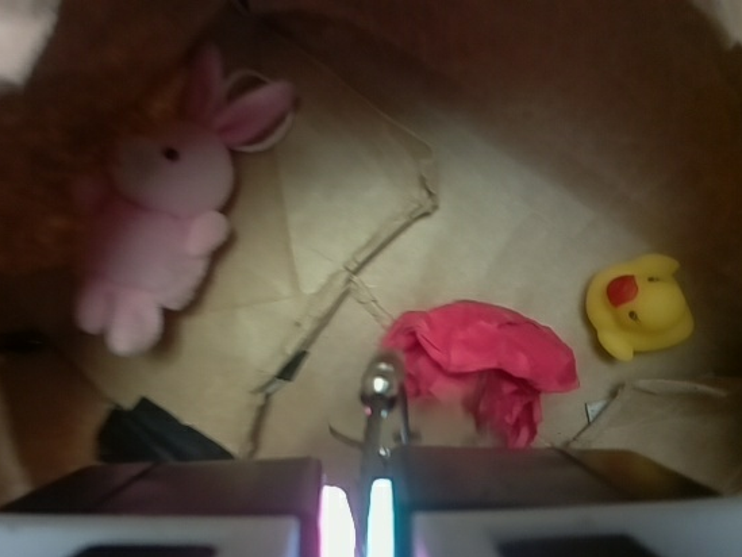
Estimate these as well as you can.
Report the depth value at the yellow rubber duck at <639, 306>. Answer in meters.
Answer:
0.125 meters
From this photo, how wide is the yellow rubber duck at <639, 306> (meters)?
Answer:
0.027 meters
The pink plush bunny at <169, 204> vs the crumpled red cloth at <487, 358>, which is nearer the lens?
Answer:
the crumpled red cloth
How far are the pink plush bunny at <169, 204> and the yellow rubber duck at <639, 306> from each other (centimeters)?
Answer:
14.5 centimeters
